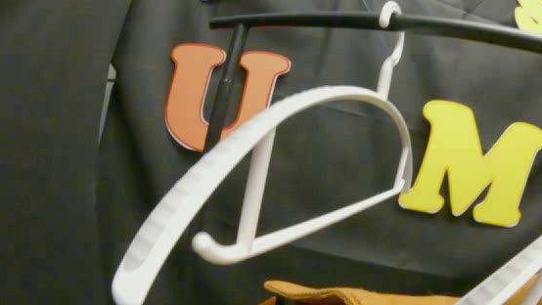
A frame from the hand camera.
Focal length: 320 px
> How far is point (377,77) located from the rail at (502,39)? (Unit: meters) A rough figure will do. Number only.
0.48
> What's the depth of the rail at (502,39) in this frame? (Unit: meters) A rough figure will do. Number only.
0.15
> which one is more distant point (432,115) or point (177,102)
point (177,102)
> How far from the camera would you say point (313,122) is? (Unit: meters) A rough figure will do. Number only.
0.64
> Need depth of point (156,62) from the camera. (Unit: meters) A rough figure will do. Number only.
0.73
